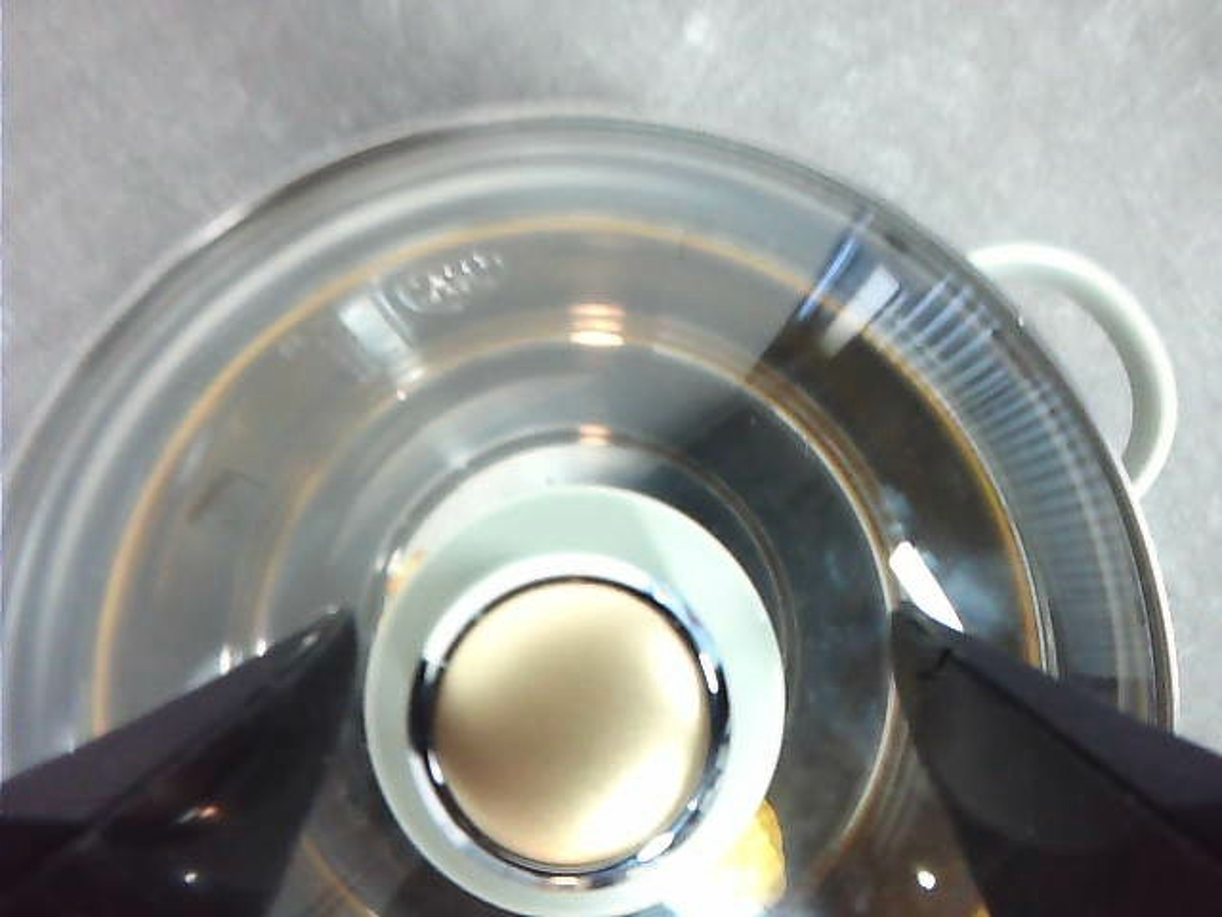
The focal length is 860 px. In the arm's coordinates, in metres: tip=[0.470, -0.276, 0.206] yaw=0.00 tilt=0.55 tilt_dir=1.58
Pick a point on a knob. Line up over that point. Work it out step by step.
Knob: at (568, 717)
Spot straight below the gripper: (624, 634)
Offset right in the picture ≈ -0.008 m
Offset up in the picture ≈ -0.012 m
Picture right, in the arm's axes = (cos(yaw), sin(yaw)) = (cos(0.00), sin(0.00)) = (1.000, 0.000)
Picture up, in the arm's axes = (-sin(yaw), cos(yaw)) = (0.000, 1.000)
Move = offset right · picture right + offset up · picture up = -0.008 · (1.000, 0.000) + (-0.012) · (0.000, 1.000) = (-0.008, -0.012) m
New position = tip + move = (0.470, -0.276) + (-0.008, -0.012) = (0.462, -0.288) m
Distance to move = √((-0.008)² + (-0.012)²) = 0.014 m
Lined up already (within 0.02 m)? 0.014 < 0.02, so yes
